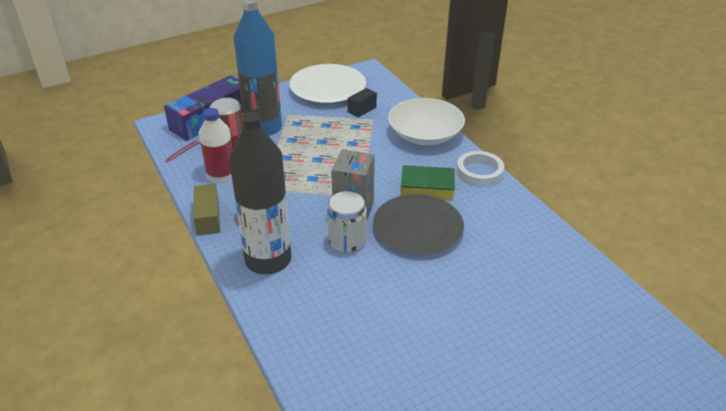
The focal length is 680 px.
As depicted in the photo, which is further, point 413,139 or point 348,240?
point 413,139

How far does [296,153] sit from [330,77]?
13.52 inches

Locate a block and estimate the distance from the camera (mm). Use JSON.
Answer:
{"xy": [206, 209], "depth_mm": 1315}

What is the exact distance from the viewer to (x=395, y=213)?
1363 millimetres

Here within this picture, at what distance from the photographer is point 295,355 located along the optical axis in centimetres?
110.1

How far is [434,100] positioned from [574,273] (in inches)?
22.68

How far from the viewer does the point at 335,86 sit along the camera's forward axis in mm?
1753

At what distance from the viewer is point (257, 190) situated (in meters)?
1.116

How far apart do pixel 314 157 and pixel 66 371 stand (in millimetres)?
1247

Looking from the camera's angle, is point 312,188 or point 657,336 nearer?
point 657,336

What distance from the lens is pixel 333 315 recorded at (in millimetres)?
1167

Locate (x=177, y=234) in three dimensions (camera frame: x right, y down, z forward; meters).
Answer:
(-0.731, 0.113, 2.682)

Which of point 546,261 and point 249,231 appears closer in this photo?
point 249,231

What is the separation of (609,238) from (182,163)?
1.809m

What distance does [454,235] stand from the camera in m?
1.307

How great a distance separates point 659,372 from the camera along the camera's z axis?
1.079 metres

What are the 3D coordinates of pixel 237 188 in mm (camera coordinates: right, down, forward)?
(-208, -28, 1129)

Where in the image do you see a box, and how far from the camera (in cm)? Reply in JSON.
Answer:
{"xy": [194, 104], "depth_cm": 156.6}

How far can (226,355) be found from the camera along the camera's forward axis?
7.313 feet
